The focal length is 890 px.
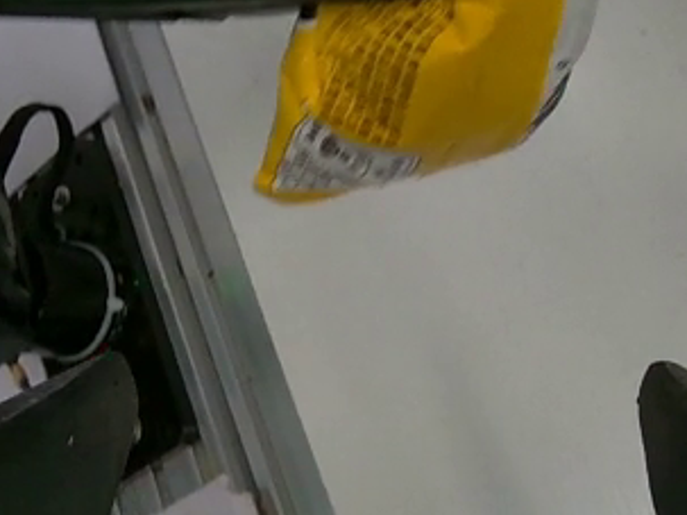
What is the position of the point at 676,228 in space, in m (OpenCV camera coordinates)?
(0.135, -0.012, 0.350)

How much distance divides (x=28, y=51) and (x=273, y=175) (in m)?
0.482

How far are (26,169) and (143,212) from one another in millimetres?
114

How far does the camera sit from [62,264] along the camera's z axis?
47.5 centimetres

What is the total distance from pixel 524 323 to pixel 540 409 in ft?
0.123

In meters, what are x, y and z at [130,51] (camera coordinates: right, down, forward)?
(-0.127, -0.123, 0.548)

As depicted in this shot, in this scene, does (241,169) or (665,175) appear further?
(241,169)

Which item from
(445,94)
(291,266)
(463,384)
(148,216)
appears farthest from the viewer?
(148,216)

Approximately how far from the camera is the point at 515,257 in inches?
15.21

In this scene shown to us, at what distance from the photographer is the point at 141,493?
48.3cm

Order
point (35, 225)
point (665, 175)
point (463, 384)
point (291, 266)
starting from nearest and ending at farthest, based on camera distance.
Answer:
1. point (665, 175)
2. point (463, 384)
3. point (291, 266)
4. point (35, 225)

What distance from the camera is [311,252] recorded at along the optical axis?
448 mm

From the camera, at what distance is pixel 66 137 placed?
55.5 centimetres

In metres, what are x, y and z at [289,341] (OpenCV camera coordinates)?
(-0.026, 0.042, 0.445)

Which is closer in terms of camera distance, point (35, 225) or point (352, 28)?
point (352, 28)

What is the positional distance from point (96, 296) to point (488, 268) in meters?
0.217

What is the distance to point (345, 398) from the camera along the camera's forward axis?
16.60 inches

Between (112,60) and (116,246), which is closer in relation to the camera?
(116,246)

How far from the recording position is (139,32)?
54.8 centimetres

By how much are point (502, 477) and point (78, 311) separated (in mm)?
239

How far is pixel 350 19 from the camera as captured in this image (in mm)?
145

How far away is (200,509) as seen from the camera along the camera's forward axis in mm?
458

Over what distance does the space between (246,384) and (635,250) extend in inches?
8.27
